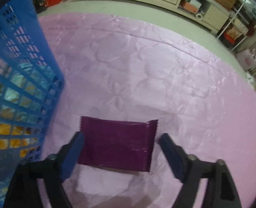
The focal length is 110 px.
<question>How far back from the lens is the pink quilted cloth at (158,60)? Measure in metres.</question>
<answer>0.133 m.</answer>
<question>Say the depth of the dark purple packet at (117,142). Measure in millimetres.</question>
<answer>102 mm.</answer>
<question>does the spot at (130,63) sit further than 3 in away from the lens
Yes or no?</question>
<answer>Yes.</answer>
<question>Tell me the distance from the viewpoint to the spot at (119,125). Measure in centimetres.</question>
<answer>10.6 cm.</answer>
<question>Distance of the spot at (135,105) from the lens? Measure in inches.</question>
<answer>4.5 in.</answer>
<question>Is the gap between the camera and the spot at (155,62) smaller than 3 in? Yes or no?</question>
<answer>No.</answer>
